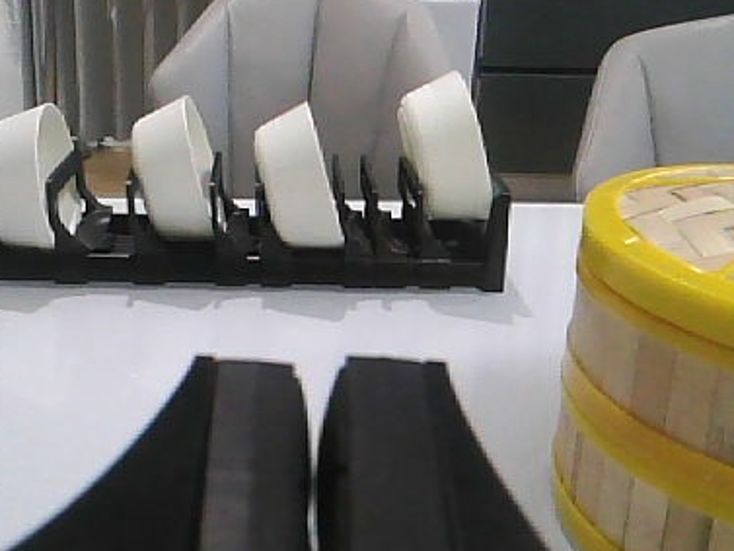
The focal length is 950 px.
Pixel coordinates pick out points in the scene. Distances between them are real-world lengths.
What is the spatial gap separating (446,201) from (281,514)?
63.1cm

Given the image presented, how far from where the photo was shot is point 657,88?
1.110 meters

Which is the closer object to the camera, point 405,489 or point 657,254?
point 405,489

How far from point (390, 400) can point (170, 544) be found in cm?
3.4

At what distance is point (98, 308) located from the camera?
0.660m

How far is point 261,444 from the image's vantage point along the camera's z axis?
10.4 cm

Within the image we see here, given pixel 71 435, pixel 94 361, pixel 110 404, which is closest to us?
pixel 71 435

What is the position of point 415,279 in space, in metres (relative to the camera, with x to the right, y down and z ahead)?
(0.036, 0.003, 0.717)

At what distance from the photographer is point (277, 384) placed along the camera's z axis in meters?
0.115

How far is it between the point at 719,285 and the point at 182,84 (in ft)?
4.079

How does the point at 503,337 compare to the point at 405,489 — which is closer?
the point at 405,489

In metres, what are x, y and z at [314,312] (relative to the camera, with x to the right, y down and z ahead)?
(-0.037, 0.026, 0.674)

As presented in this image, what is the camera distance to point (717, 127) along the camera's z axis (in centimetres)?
112.3

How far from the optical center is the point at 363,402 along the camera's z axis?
0.112 metres

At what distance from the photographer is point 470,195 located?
713 mm

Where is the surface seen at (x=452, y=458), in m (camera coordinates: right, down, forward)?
(0.009, 0.019, 0.102)

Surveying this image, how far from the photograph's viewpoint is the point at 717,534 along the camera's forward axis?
14.97 inches

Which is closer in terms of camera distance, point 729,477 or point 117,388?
point 729,477

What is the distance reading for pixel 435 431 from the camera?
10.7 centimetres

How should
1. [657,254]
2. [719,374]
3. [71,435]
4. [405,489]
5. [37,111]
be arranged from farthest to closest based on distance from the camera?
[37,111] > [71,435] > [657,254] > [719,374] > [405,489]

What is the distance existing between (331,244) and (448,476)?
2.006ft

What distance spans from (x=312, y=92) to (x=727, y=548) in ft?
4.266

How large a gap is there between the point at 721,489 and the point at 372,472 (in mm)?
310
